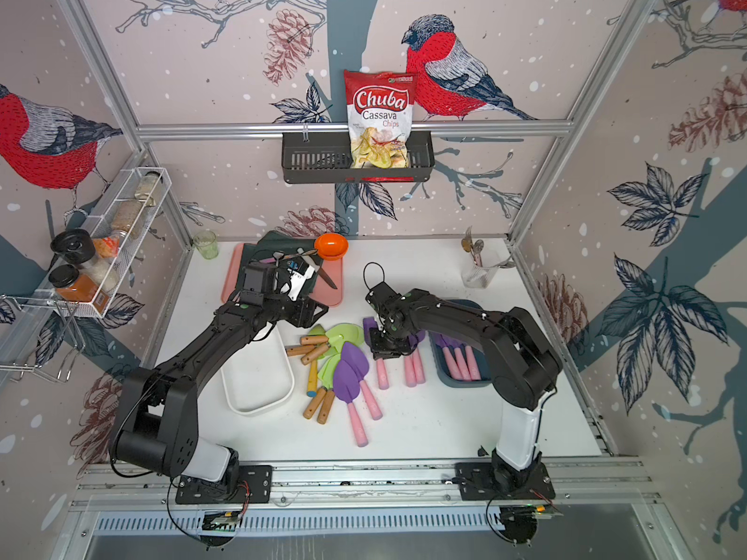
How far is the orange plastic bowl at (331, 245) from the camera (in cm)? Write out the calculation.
True size ≈ 11.9 cm
Edges: (313, 245), (349, 245)
Size in pixels = 349 - 313 = 36 px
Focal length ≈ 340 px
Distance = focal length * true size / size in pixels = 340 * 11.9 / 36 = 112.4 cm
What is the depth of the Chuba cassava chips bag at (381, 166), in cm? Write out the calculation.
True size ≈ 14.2 cm
Edges: (354, 165), (408, 166)
Size in pixels = sqrt((408 - 354)^2 + (166 - 165)^2) = 54 px
Distance = focal length * true size / size in pixels = 340 * 14.2 / 54 = 89.4 cm
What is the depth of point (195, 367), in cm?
48.8
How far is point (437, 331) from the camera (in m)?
0.646
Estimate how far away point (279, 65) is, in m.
0.856
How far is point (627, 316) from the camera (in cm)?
80.0
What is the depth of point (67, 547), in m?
0.695
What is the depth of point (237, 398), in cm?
86.9
